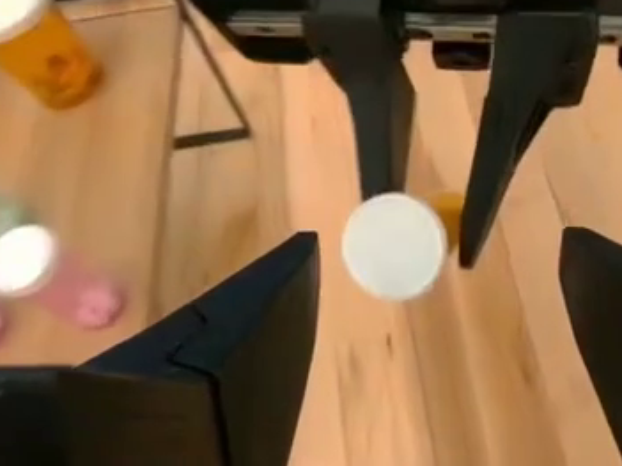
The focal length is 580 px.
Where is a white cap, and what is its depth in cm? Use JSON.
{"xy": [394, 236], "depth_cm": 14.2}
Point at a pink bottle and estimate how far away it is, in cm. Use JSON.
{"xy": [29, 271], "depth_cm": 20.6}
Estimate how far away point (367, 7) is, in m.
0.181
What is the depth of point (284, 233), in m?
0.435
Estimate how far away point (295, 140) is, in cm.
47.8
